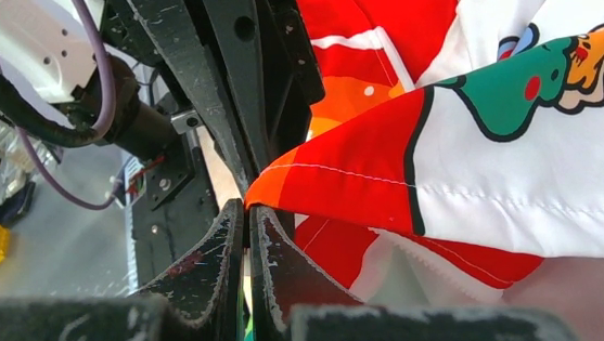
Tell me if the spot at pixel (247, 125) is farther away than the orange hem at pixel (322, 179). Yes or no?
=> Yes
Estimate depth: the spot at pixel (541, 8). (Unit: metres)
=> Roughly 0.287 m
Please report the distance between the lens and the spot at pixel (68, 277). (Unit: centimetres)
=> Roughly 57.8 cm
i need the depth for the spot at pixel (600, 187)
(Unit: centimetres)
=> Roughly 19.7 cm
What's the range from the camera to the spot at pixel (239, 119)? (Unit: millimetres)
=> Roughly 179 mm
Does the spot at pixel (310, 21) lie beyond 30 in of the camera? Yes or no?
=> No
